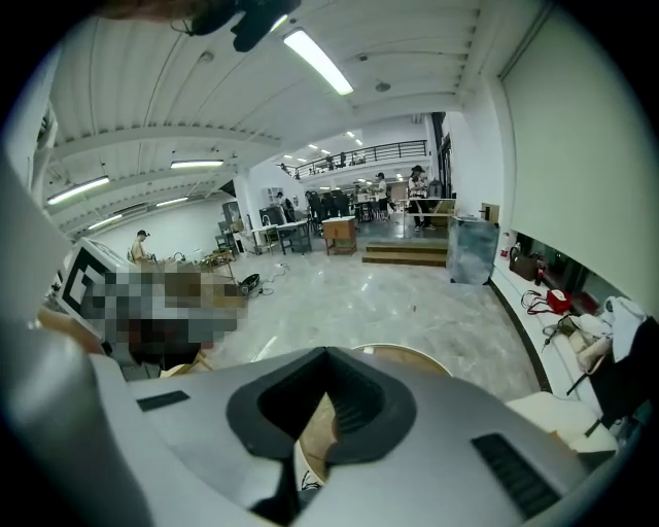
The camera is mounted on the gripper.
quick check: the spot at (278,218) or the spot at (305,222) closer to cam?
spot at (305,222)
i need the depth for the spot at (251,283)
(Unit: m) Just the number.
2.35
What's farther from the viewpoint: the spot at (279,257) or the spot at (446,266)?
spot at (279,257)
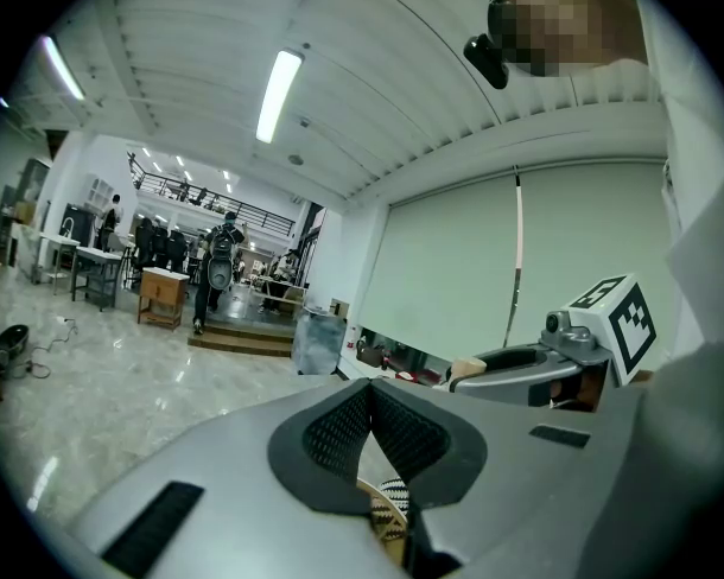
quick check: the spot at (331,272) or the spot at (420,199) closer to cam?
spot at (420,199)
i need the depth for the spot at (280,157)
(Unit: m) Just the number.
2.23
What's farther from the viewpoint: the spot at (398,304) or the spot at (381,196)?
spot at (381,196)
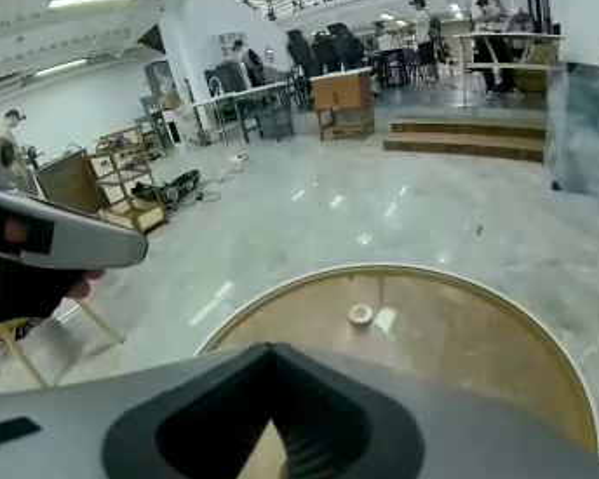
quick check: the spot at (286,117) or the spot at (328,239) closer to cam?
spot at (328,239)
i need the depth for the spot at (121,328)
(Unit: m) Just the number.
1.05
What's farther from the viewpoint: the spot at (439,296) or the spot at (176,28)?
spot at (176,28)
